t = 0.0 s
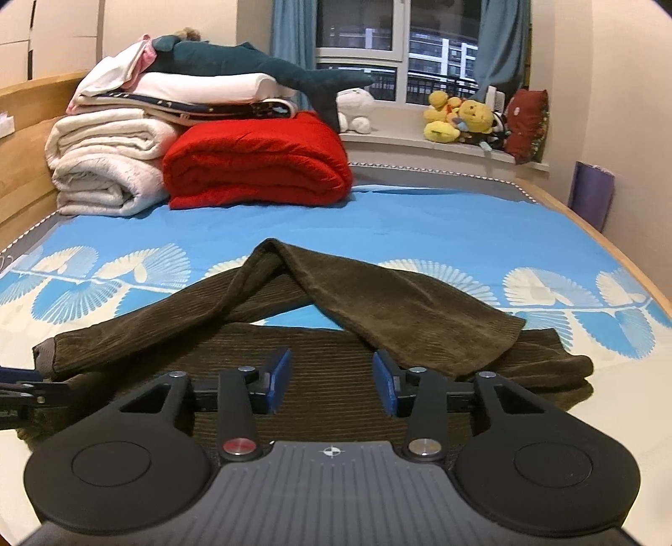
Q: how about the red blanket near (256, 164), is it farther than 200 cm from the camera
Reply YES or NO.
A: NO
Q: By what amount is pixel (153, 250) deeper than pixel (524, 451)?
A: ~63.6 cm
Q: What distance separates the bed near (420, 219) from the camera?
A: ~86.8 cm
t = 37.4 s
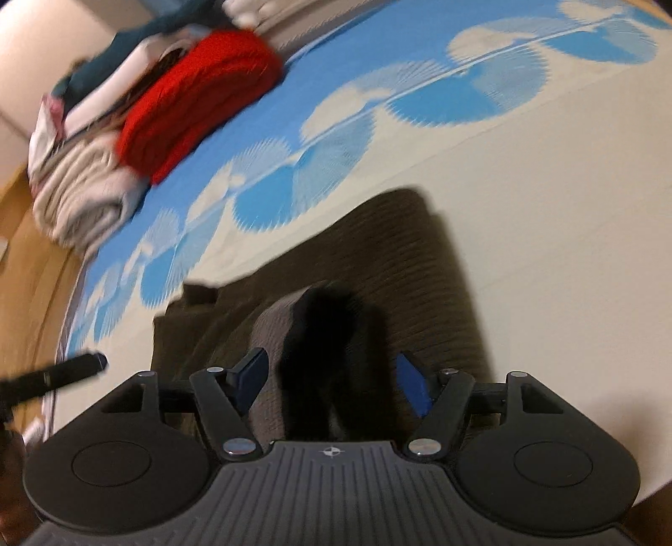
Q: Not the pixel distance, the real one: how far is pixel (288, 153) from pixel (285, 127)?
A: ~11.3 cm
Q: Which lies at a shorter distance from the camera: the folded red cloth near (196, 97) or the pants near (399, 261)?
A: the pants
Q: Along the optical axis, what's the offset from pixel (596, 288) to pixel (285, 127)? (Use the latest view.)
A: ~40.2 cm
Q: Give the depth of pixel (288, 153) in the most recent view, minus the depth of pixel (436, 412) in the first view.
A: 43.9 cm
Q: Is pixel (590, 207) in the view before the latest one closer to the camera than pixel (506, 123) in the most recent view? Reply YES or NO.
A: NO
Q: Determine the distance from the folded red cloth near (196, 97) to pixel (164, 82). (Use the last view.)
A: ~13.0 cm
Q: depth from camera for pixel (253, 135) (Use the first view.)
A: ~77.8 cm
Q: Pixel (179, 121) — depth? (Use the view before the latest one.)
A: ~86.0 cm
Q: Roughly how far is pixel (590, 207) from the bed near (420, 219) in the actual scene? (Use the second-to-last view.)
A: ~89.3 cm
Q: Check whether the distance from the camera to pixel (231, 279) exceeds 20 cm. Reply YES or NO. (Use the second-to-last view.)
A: YES
